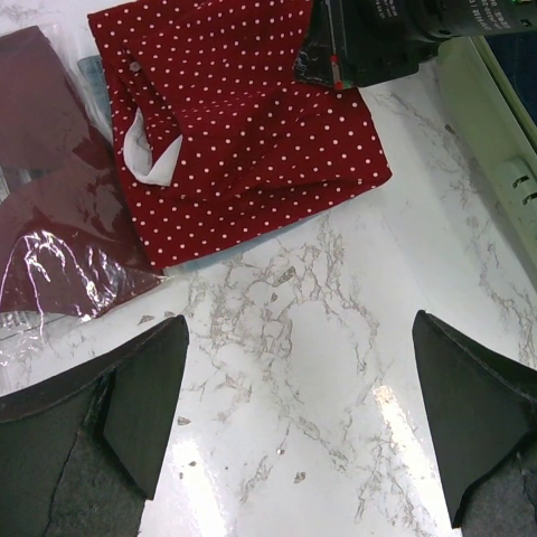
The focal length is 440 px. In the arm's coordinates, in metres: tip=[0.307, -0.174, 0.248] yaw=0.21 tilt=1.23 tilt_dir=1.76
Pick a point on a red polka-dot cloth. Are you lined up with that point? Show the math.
Red polka-dot cloth: at (276, 150)
Where the gripper would land if lowered straight down: (280, 387)
Error right in the image ≈ -0.009 m
Error up in the image ≈ 0.185 m
Image right, in the arm's axes = (cos(yaw), sin(yaw)) = (cos(0.21), sin(0.21)) = (0.978, 0.208)
Image up, in the arm's axes = (-sin(yaw), cos(yaw)) = (-0.208, 0.978)
Move = error right × image right + error up × image up = -0.009 × (0.978, 0.208) + 0.185 × (-0.208, 0.978) = (-0.047, 0.179) m
Target = tip + move = (0.307, -0.174) + (-0.047, 0.179) = (0.260, 0.005) m
Length of the move = √((-0.047)² + 0.179²) = 0.185 m
Lined up (within 0.02 m)? 0.185 ≥ 0.02, so no
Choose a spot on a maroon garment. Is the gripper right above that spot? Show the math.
Maroon garment: at (63, 246)
Where the gripper would land if lowered straight down: (280, 387)
Error right in the image ≈ -0.183 m
Error up in the image ≈ 0.107 m
Image right, in the arm's axes = (cos(yaw), sin(yaw)) = (cos(0.21), sin(0.21)) = (0.978, 0.208)
Image up, in the arm's axes = (-sin(yaw), cos(yaw)) = (-0.208, 0.978)
Move = error right × image right + error up × image up = -0.183 × (0.978, 0.208) + 0.107 × (-0.208, 0.978) = (-0.201, 0.067) m
Target = tip + move = (0.307, -0.174) + (-0.201, 0.067) = (0.106, -0.107) m
Length of the move = √((-0.201)² + 0.067²) = 0.212 m
Lined up (within 0.02 m)? 0.212 ≥ 0.02, so no
